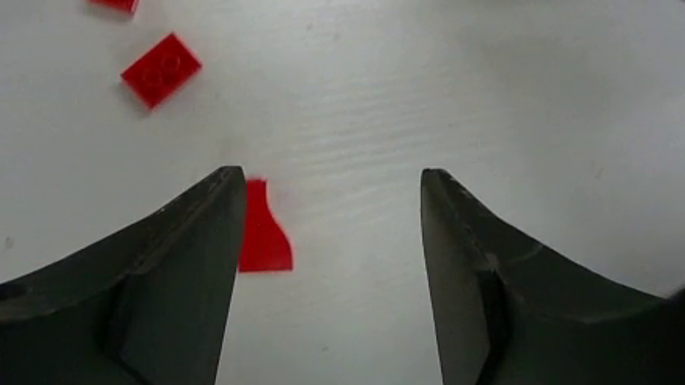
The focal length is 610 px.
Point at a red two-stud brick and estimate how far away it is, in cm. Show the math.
Pixel: (160, 74)
Opposite edges: (136, 93), (188, 48)
Size in the image = √((188 - 136)² + (93 - 48)²) = 69 px
Actual size ≈ 2.3 cm
Distance from the camera = focal length · actual size / size in the image = 610 · 2.3 / 69 = 20.3 cm
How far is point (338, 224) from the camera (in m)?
0.234
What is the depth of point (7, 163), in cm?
20.6
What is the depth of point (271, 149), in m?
0.229
